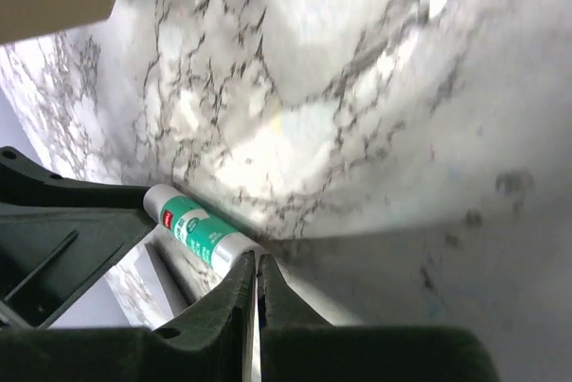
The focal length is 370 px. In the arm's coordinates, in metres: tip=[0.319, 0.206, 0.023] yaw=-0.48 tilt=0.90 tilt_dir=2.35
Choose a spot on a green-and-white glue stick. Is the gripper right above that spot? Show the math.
Green-and-white glue stick: at (213, 240)
Going straight down, the gripper lands at: (273, 253)
Gap right in the image: about -0.023 m
Gap up in the image: about 0.001 m
Image right, in the arm's axes = (cos(yaw), sin(yaw)) = (cos(-0.48), sin(-0.48)) = (0.887, -0.462)
Image up, in the arm's axes = (-sin(yaw), cos(yaw)) = (0.462, 0.887)
Move = gap right * image right + gap up * image up = -0.023 * (0.887, -0.462) + 0.001 * (0.462, 0.887) = (-0.020, 0.012) m
Goal = tip + move = (0.319, 0.206) + (-0.020, 0.012) = (0.299, 0.218) m
Length of the move = sqrt((-0.020)^2 + 0.012^2) = 0.023 m
Lined up (within 0.02 m)? 0.023 >= 0.02, so no
